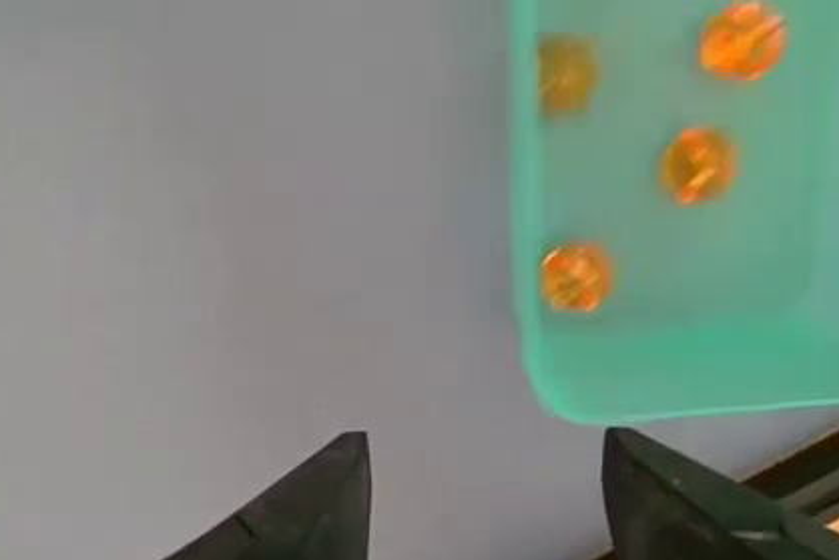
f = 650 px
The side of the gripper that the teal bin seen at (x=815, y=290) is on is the right.
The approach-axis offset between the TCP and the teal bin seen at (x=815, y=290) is twelve centimetres.
